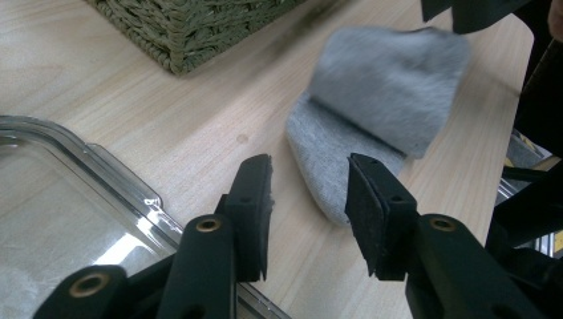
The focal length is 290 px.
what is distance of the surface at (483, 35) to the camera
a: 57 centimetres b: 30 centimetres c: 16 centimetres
b
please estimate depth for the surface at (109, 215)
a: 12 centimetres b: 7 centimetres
a
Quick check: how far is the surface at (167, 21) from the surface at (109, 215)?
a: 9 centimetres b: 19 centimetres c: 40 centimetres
a
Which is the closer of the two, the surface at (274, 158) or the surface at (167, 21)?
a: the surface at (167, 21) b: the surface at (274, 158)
a
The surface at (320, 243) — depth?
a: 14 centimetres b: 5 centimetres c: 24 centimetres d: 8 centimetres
a
